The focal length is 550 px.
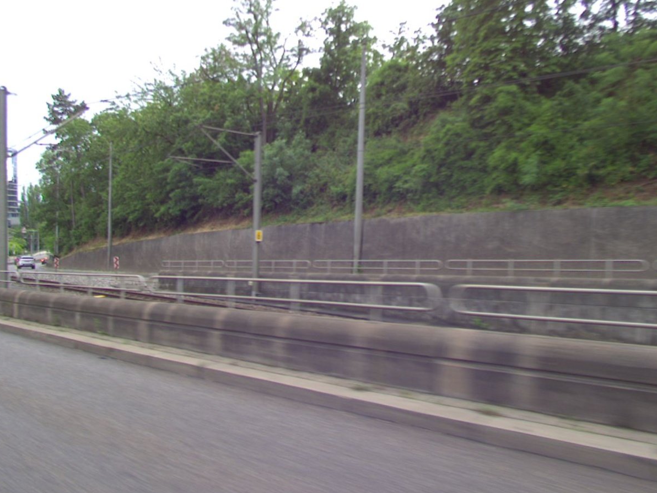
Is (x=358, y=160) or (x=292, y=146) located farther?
(x=292, y=146)

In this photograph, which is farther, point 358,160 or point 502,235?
point 358,160

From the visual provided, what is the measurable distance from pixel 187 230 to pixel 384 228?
69.0 feet

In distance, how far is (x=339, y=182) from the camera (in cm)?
3229

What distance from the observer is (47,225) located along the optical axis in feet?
219

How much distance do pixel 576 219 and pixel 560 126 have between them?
495 cm

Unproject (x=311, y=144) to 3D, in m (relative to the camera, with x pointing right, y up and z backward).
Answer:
(-1.22, 6.85, -38.15)

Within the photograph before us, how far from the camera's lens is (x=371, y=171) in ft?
100.0

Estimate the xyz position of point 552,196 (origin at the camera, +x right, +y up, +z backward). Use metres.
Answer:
(9.40, 2.07, -23.47)

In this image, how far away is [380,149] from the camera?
3231 cm

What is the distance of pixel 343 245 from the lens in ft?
94.2

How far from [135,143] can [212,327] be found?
128 ft

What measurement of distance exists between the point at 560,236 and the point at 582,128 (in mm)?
4319

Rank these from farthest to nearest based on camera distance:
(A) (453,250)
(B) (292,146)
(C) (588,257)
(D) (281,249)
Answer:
(B) (292,146)
(D) (281,249)
(A) (453,250)
(C) (588,257)

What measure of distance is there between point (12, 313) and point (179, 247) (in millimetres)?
29060

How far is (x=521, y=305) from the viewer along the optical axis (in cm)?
1399

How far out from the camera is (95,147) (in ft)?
183

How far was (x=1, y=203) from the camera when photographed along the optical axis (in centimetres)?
1401

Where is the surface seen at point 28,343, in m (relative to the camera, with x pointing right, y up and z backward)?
(-5.47, -1.72, -9.85)

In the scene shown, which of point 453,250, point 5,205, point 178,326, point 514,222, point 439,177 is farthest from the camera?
point 439,177

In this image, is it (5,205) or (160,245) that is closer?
(5,205)

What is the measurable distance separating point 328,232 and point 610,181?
13506 millimetres

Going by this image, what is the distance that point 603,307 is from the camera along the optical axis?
41.9 feet
